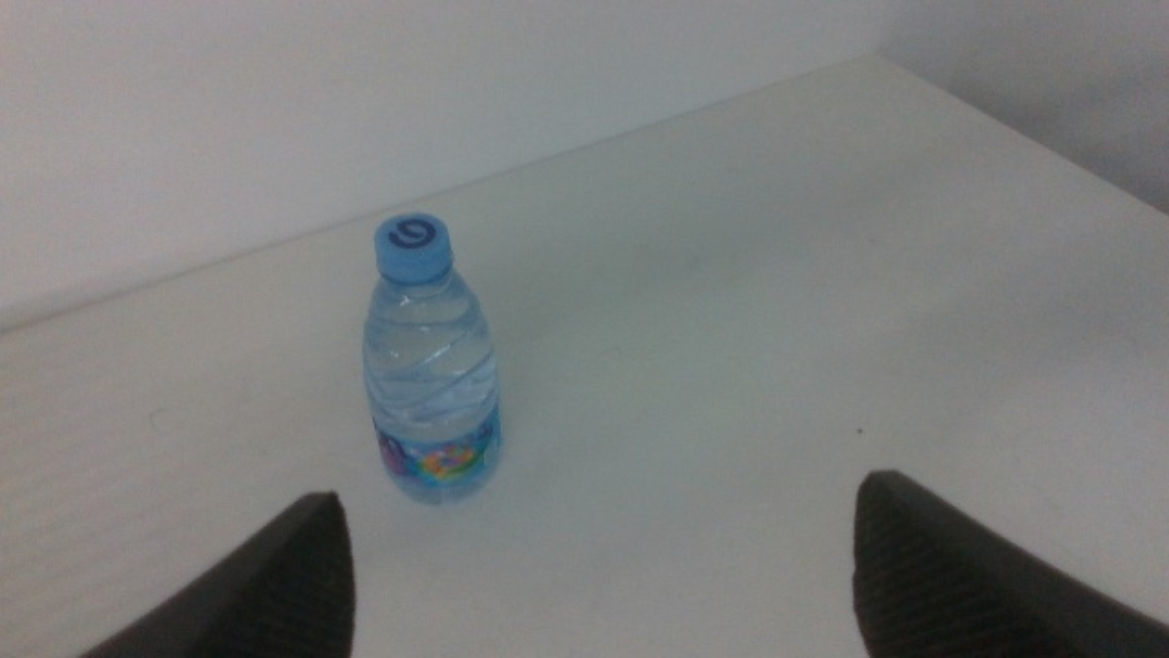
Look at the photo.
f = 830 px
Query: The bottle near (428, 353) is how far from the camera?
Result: The estimated depth of the bottle near (428, 353) from the camera is 37 cm.
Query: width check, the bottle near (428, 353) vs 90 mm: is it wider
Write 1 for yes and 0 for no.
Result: 0
